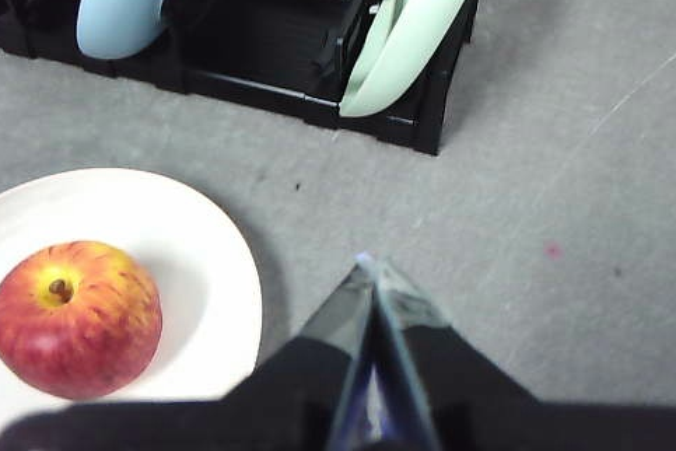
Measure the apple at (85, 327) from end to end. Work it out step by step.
Physical size ≈ 7.5 cm
Opposite edges: (20, 262), (135, 377)
Apparent size = √((135 - 20)² + (377 - 262)²) = 163 px
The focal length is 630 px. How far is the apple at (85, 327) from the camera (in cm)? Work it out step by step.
Distance = focal length × physical size / apparent size = 630 × 7.5 / 163 = 29.0 cm
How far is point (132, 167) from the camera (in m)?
0.400
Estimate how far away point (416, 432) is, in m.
0.083
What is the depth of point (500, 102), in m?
0.430
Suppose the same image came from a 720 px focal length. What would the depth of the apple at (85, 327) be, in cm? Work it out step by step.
Distance = focal length × physical size / apparent size = 720 × 7.5 / 163 = 33.1 cm
